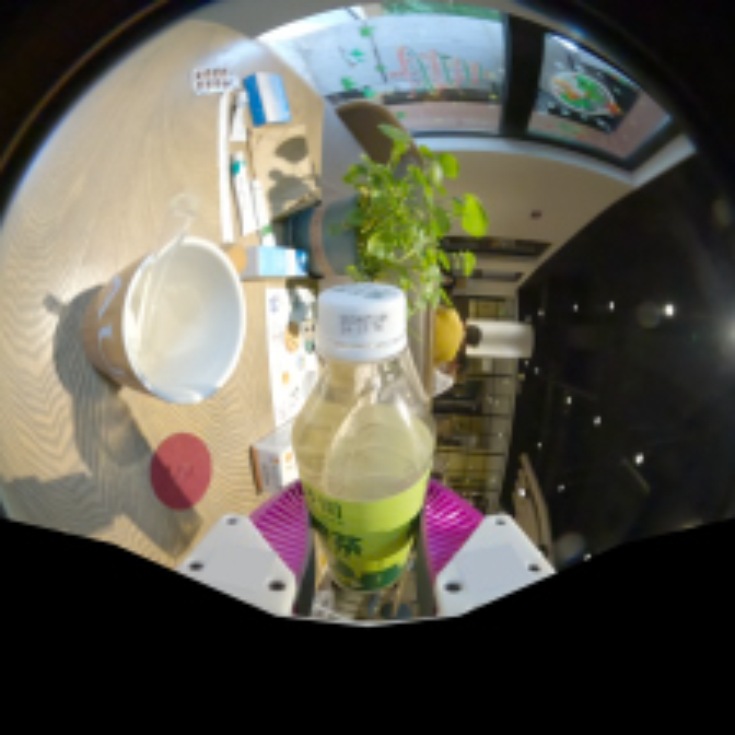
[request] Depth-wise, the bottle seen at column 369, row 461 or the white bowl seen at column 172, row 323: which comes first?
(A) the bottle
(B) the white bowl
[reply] (A) the bottle
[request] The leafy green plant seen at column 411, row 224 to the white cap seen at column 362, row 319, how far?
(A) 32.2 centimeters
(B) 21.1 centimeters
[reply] (A) 32.2 centimeters
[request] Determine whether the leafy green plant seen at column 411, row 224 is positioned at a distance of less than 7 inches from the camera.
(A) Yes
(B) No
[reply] (B) No
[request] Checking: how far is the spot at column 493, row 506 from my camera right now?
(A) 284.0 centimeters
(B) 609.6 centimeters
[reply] (B) 609.6 centimeters
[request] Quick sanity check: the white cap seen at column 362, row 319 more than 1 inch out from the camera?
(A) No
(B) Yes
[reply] (B) Yes
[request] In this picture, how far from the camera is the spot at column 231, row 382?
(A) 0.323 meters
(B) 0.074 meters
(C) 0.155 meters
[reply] (A) 0.323 meters
